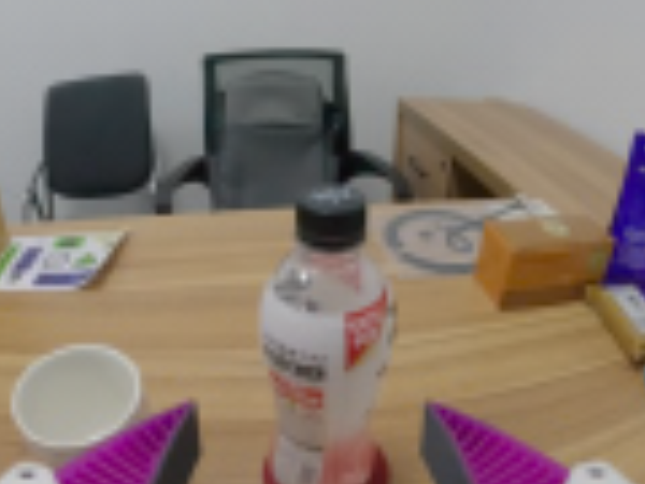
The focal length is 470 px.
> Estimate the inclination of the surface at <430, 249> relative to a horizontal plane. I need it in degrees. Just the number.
1
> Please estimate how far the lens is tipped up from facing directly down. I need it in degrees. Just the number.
61
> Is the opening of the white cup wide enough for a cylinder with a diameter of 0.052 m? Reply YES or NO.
YES.
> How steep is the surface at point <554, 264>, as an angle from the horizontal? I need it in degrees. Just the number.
87
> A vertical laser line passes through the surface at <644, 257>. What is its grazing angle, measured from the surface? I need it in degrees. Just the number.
16
